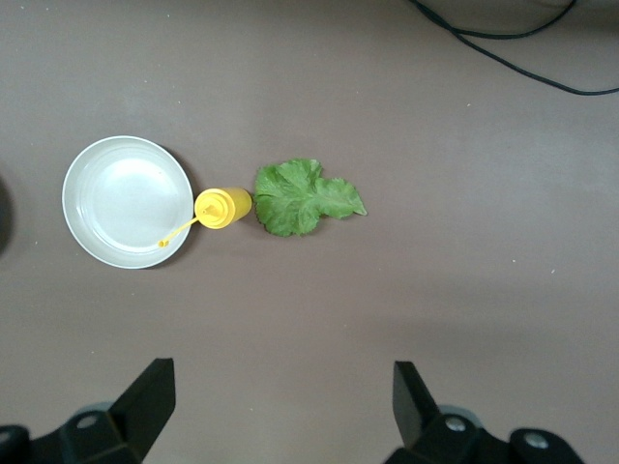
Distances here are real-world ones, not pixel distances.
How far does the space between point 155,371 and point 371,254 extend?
18.61 inches

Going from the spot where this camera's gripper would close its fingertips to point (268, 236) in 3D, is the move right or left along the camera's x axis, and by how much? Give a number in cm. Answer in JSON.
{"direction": "left", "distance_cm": 5.7}

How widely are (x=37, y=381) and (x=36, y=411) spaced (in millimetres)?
54

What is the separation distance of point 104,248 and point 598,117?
2.528 feet

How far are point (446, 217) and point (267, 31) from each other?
0.384 metres

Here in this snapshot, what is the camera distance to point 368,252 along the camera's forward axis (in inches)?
22.95

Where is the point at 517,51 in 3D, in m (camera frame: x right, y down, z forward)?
(0.300, -0.266, 0.541)

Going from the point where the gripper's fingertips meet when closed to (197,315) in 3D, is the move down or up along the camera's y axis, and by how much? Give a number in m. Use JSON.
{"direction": "down", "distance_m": 0.072}

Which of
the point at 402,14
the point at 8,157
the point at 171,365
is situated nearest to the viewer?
the point at 171,365

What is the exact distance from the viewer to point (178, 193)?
1.863 feet

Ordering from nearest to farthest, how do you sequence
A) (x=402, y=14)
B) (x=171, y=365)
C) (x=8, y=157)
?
1. (x=171, y=365)
2. (x=402, y=14)
3. (x=8, y=157)

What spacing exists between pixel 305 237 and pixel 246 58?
280mm

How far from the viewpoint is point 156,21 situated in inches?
21.46

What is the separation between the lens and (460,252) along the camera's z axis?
0.580 meters

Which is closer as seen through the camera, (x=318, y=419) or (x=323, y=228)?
(x=323, y=228)

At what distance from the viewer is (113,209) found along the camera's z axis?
0.575 meters

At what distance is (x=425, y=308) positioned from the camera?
592mm

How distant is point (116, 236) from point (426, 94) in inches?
20.40

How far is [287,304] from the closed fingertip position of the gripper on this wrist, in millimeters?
436

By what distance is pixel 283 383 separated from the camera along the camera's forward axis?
0.613 m

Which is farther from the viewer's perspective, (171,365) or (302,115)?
(302,115)

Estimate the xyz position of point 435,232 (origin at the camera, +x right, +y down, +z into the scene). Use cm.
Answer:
(19.1, -0.2, 57.7)

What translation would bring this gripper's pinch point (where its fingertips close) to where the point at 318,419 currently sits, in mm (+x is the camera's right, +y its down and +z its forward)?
(22, 249, 456)

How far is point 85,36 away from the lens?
550 millimetres

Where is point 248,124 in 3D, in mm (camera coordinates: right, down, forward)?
(-96, -164, 562)

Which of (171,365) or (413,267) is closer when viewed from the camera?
(171,365)

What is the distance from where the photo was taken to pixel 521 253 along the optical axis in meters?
0.578
